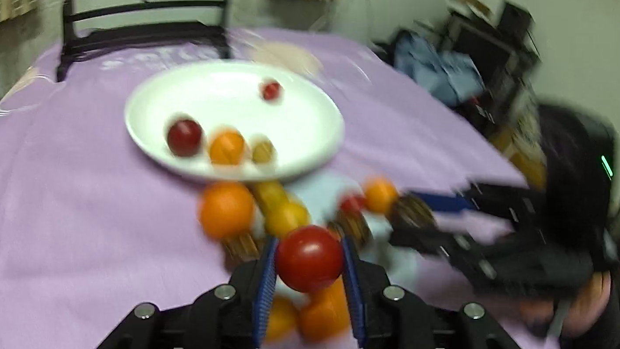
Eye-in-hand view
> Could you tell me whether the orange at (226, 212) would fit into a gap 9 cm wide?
Yes.
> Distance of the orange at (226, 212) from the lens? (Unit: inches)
7.1 in.
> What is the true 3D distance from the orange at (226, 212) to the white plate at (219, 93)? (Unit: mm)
235 mm.
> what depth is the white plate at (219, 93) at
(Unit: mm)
355 mm.
